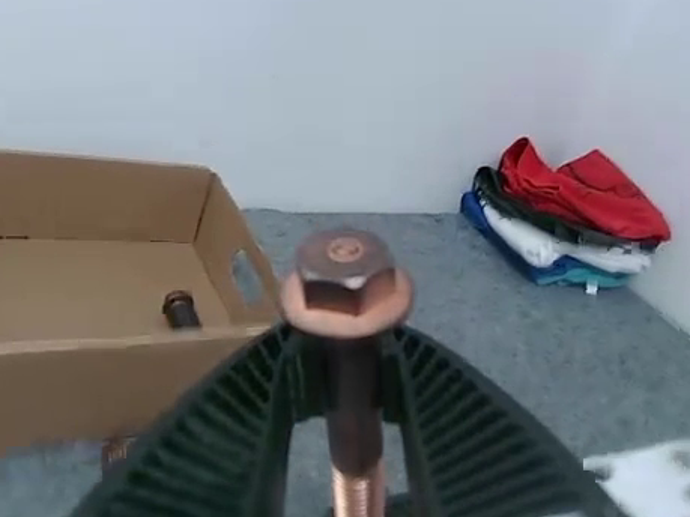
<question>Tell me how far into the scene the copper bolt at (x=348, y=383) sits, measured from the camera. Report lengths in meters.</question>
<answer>around 0.122 m</answer>
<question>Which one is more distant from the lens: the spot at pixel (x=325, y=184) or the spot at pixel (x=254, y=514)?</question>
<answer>the spot at pixel (x=325, y=184)</answer>
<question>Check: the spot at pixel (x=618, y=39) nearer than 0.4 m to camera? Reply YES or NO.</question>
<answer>NO</answer>
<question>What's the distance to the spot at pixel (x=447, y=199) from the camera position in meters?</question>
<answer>around 0.772 m</answer>
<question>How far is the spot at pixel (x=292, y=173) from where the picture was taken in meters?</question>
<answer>around 0.636 m</answer>
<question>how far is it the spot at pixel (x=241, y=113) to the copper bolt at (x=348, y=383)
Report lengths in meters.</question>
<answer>around 0.481 m</answer>
